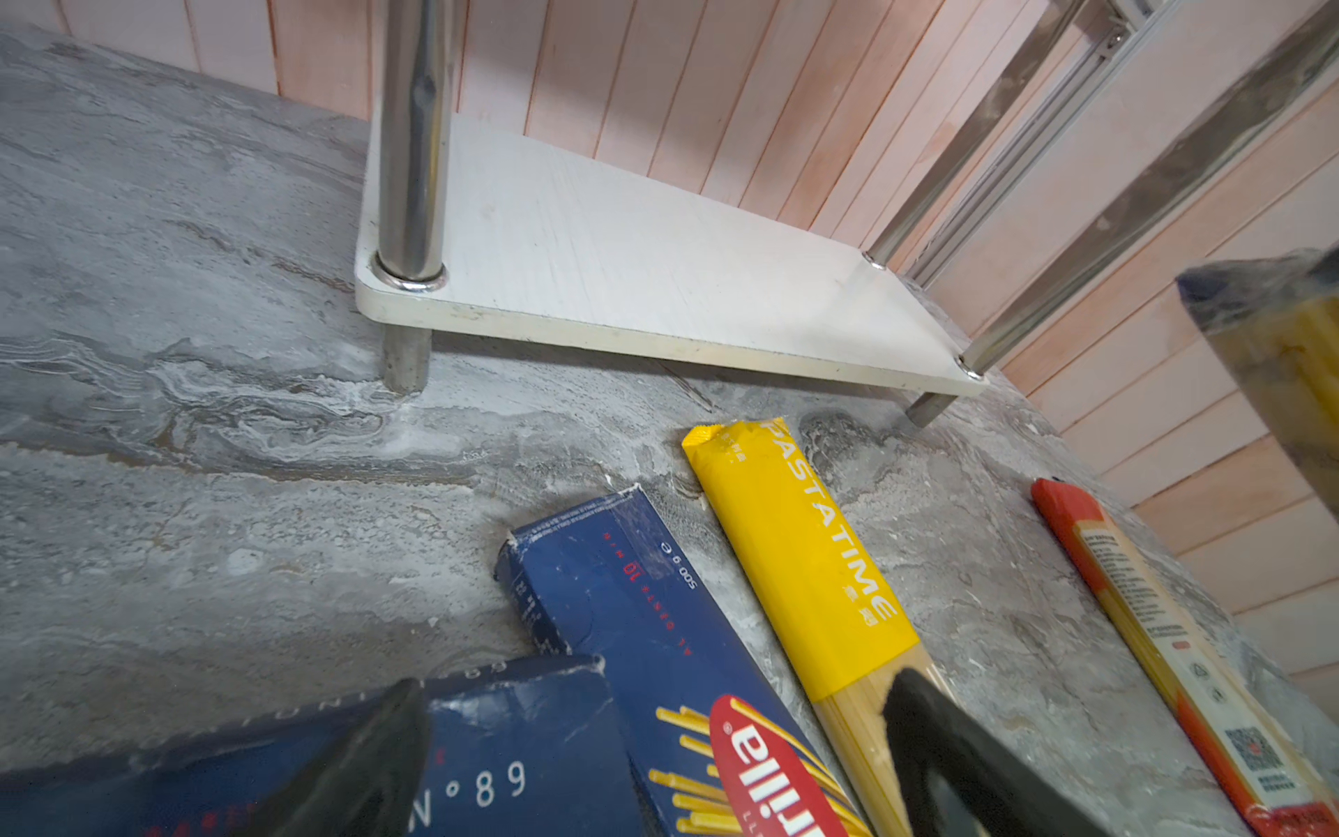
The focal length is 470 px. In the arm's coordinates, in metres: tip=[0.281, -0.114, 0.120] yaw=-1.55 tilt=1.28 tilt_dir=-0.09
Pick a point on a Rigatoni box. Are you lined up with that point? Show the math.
Rigatoni box: pixel (507, 762)
Spot straight below the gripper: (590, 760)
Offset right in the picture ≈ -0.021 m
Offset up in the picture ≈ -0.002 m
Picture right, in the arm's axes = (cos(yaw), sin(yaw)) = (cos(-1.55), sin(-1.55)) = (0.021, -1.000)
Picture up, in the arm's axes = (-sin(yaw), cos(yaw)) = (1.000, 0.021)
Move = offset right × picture right + offset up × picture up = -0.021 × (0.021, -1.000) + (-0.002) × (1.000, 0.021) = (-0.002, 0.021) m
Goal = tip + move = (0.281, -0.114) + (-0.002, 0.021) = (0.279, -0.093) m
Length of the move = √((-0.002)² + 0.021²) = 0.021 m
Lined up (within 0.02 m)? 0.021 ≥ 0.02, so no
